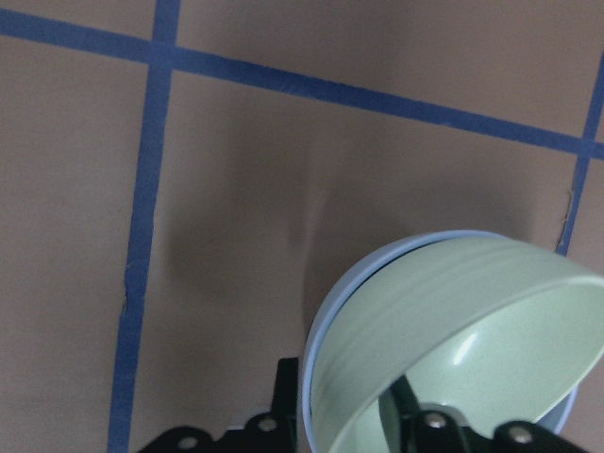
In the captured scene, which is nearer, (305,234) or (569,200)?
(305,234)

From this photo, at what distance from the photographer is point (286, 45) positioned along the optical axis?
206 mm

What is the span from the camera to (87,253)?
0.652 feet

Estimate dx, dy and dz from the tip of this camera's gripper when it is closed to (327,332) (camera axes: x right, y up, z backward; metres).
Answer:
(-0.004, 0.017, -0.009)

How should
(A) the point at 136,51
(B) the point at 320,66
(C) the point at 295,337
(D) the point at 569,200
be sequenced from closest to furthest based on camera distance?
(A) the point at 136,51, (B) the point at 320,66, (C) the point at 295,337, (D) the point at 569,200

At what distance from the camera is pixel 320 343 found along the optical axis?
0.170m

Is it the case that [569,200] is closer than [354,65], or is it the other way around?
[354,65]

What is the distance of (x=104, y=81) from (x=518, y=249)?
0.182 m

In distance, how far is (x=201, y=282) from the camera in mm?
215

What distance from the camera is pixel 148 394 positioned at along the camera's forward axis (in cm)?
21.8

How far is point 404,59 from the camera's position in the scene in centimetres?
22.2

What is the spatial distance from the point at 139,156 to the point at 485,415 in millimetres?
216

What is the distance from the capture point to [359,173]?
8.88 inches

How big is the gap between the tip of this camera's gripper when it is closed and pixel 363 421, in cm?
6.2

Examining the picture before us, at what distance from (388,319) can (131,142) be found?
0.135 meters

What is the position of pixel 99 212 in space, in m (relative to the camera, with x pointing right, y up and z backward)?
(-0.092, 0.007, -0.197)

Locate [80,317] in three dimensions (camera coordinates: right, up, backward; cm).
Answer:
(-10.4, -4.1, -20.3)

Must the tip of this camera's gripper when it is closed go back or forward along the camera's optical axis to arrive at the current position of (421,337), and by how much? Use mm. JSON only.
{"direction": "back", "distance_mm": 25}

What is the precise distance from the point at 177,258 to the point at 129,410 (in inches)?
3.18

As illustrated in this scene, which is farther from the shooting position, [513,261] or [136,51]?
[136,51]

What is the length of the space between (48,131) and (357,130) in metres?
0.141

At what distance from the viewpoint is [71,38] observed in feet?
0.598

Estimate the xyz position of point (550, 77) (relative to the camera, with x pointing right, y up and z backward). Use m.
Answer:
(0.139, 0.085, -0.247)

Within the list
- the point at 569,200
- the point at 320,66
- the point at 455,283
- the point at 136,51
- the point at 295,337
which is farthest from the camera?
the point at 569,200

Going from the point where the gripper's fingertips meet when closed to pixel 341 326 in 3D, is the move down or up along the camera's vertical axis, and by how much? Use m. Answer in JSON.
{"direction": "up", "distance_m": 0.021}

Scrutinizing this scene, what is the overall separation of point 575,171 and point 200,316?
0.233 metres

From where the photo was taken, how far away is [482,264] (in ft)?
0.491
